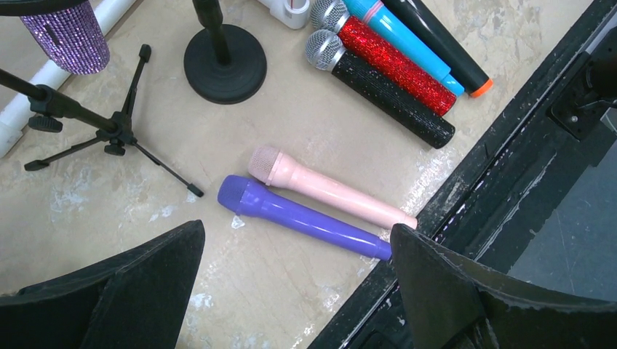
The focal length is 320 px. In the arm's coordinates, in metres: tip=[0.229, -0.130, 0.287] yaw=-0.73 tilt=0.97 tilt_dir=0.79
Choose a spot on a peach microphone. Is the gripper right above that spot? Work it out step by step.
Peach microphone: pixel (327, 193)
Spot straight below the gripper: (289, 221)
Offset right in the image ≈ 0.047 m
Offset up in the image ≈ 0.036 m
Image right, in the arm's axes = (cos(yaw), sin(yaw)) = (cos(-0.73), sin(-0.73)) = (0.745, -0.667)
Image up, in the arm's axes = (-sin(yaw), cos(yaw)) = (0.667, 0.745)
Move = offset right × image right + offset up × image up = 0.047 × (0.745, -0.667) + 0.036 × (0.667, 0.745) = (0.059, -0.005) m
Goal = tip + move = (0.229, -0.130) + (0.059, -0.005) = (0.288, -0.135) m
Distance to move = √(0.059² + (-0.005)²) = 0.059 m
Lined up (within 0.02 m)? 0.059 ≥ 0.02, so no
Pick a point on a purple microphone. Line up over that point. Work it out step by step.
Purple microphone: pixel (305, 218)
Spot straight below the gripper: (289, 221)
Offset right in the image ≈ 0.021 m
Offset up in the image ≈ 0.004 m
Image right, in the arm's axes = (cos(yaw), sin(yaw)) = (cos(-0.73), sin(-0.73)) = (0.745, -0.667)
Image up, in the arm's axes = (-sin(yaw), cos(yaw)) = (0.667, 0.745)
Move = offset right × image right + offset up × image up = 0.021 × (0.745, -0.667) + 0.004 × (0.667, 0.745) = (0.018, -0.011) m
Goal = tip + move = (0.229, -0.130) + (0.018, -0.011) = (0.247, -0.141) m
Distance to move = √(0.018² + (-0.011)²) = 0.021 m
Lined up to begin with (within 0.02 m)? 0.021 ≥ 0.02, so no
